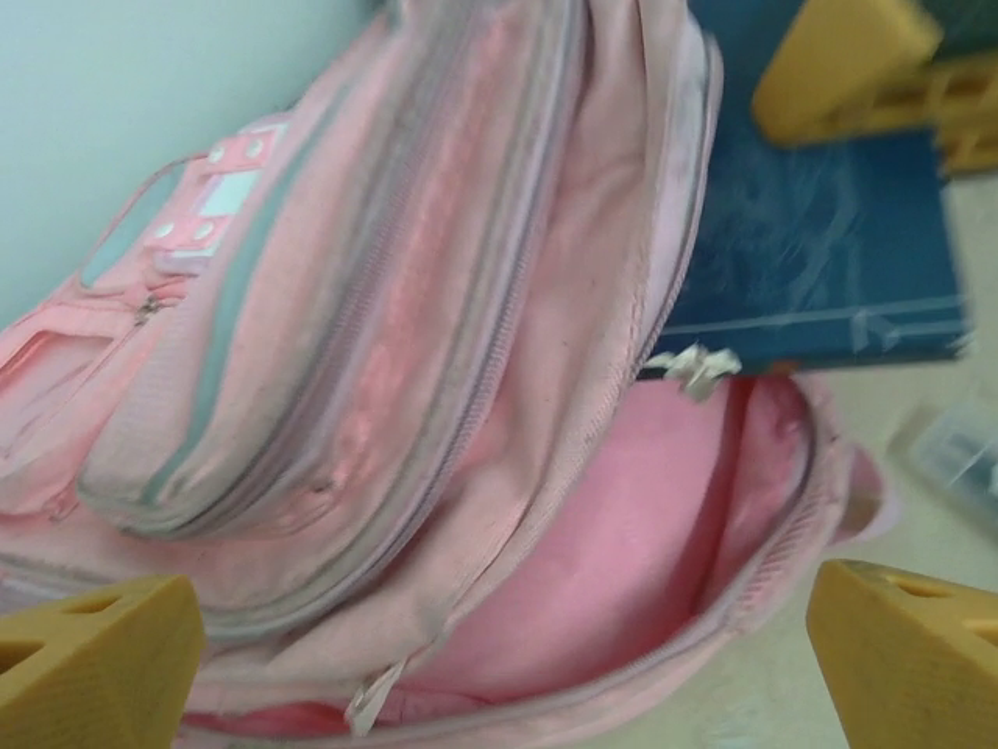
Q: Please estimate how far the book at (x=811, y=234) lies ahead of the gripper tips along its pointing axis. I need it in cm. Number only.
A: 7.1
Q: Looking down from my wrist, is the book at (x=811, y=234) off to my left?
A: No
